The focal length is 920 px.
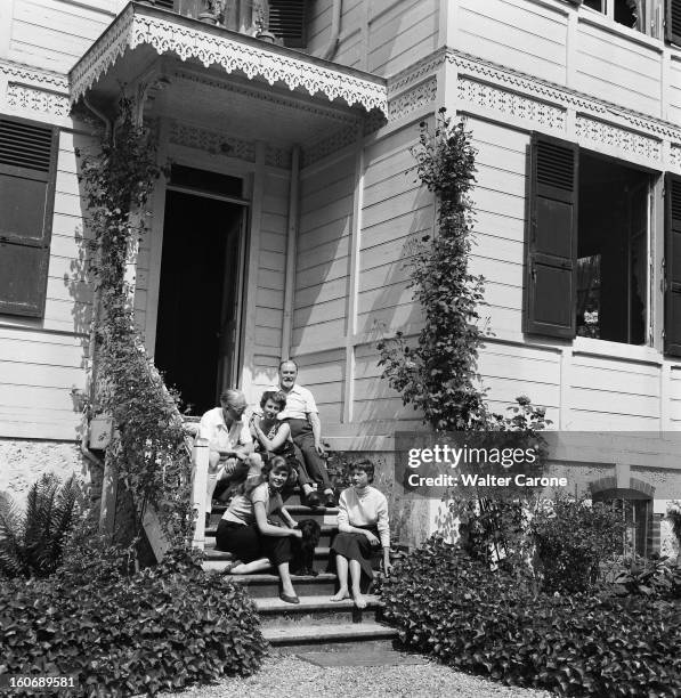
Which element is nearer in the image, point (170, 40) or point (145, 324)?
point (170, 40)

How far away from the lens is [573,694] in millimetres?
5840

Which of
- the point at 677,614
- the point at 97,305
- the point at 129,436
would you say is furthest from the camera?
the point at 97,305

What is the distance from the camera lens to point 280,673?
6031 millimetres

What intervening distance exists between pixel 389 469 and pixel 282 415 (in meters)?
1.14

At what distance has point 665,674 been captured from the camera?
558 centimetres

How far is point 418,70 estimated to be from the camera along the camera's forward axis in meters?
9.28

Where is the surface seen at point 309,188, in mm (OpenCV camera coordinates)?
(-362, -1884, 10797)

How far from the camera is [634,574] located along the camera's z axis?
7.37m

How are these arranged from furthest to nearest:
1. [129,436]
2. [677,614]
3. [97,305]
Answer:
1. [97,305]
2. [129,436]
3. [677,614]

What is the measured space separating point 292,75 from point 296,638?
5338mm

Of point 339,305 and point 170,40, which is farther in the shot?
point 339,305

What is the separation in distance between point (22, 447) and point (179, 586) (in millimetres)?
3596

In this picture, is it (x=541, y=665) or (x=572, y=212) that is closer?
(x=541, y=665)

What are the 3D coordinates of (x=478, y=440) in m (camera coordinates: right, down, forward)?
(1.27, 0.84, 8.42)

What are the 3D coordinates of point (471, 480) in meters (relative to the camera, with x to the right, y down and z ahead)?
(1.20, 1.21, 8.41)

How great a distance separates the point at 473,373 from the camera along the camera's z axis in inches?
336

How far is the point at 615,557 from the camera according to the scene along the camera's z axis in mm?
8680

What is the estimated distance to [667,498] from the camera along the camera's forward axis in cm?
1002

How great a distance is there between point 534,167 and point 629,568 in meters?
4.06

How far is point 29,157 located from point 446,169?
4143mm

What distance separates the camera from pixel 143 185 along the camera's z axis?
910cm

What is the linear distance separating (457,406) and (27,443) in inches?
165
